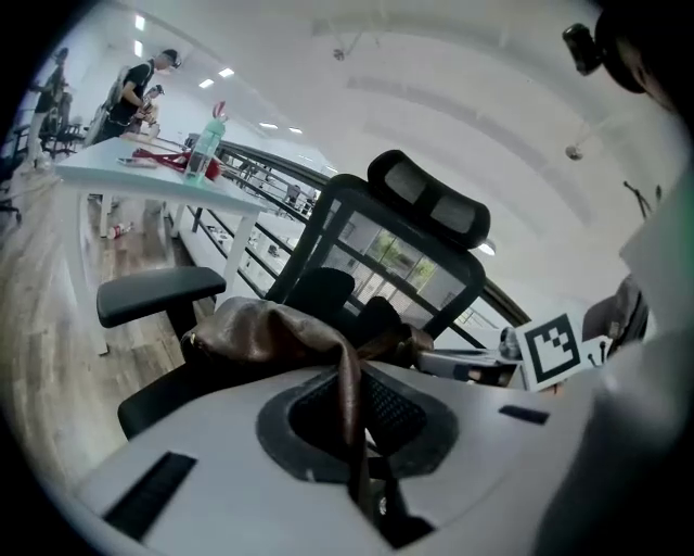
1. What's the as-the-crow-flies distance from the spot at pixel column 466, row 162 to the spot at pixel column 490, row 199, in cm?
~105.8 cm
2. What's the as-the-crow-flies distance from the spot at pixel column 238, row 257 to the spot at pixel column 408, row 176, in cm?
~82.8 cm
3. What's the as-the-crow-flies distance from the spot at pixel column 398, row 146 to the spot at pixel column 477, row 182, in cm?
~204.9 cm
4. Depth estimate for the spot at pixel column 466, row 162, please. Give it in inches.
~99.5 in
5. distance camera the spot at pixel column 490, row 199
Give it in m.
~2.854 m
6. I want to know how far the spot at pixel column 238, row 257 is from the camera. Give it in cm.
~73.8 cm
